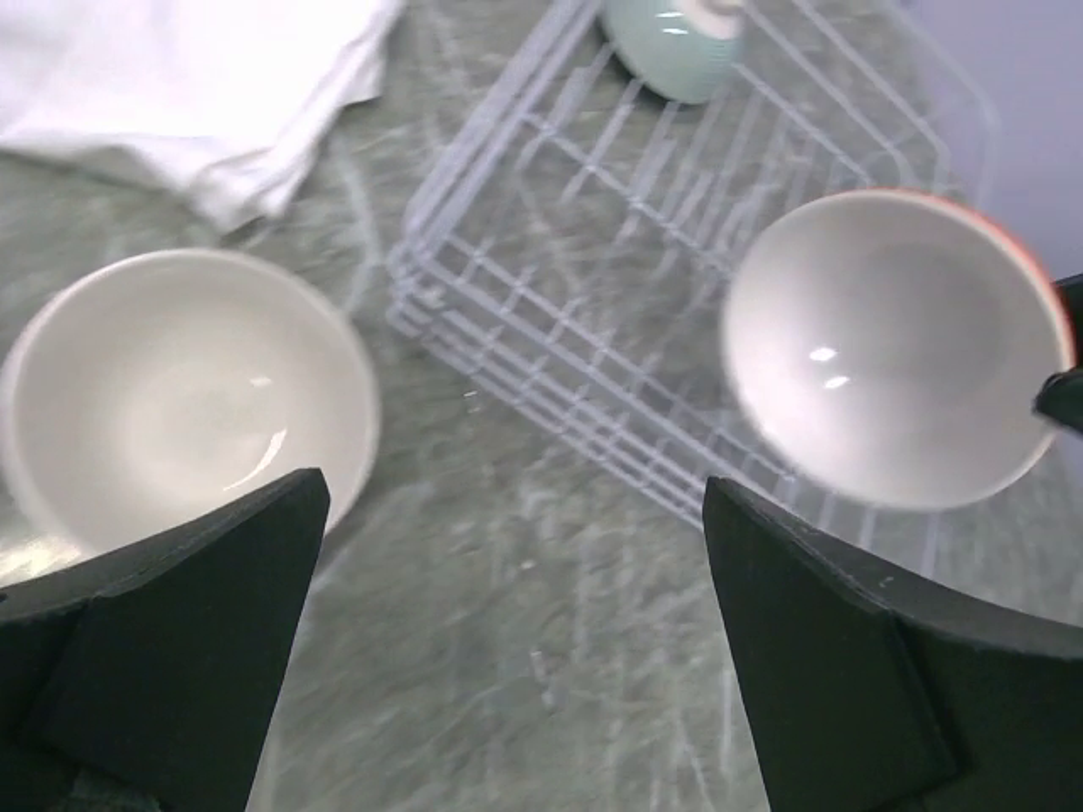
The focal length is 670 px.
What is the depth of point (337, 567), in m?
0.319
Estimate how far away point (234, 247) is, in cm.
33.2
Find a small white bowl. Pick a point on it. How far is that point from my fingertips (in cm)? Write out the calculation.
Where the fingertips would meet: pixel (512, 489), depth ≈ 14.9 cm
Small white bowl: pixel (679, 43), depth ≈ 44.4 cm
Ahead = object depth - fingertip depth = 44.4 - 14.9 = 29.5 cm
Right of the fingertips ≈ 10.1 cm
Down from the fingertips ≈ -26.6 cm
Total distance = sqrt(ahead^2 + right^2 + down^2) = sqrt(29.5^2 + 10.1^2 + (-26.6)^2) = 41.0 cm
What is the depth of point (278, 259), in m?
0.341
